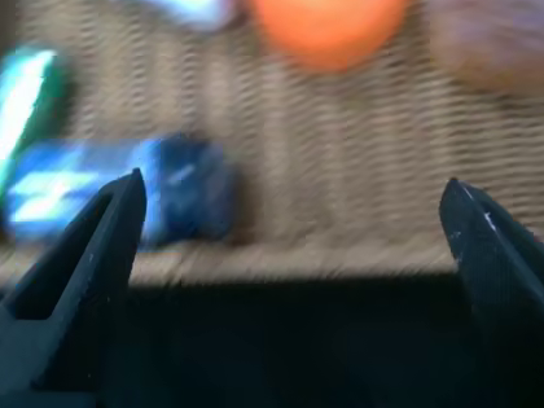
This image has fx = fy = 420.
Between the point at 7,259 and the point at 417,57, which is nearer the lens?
The point at 7,259
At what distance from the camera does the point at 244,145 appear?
8.7 inches
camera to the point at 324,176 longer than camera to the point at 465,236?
Yes
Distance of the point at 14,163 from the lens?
7.8 inches
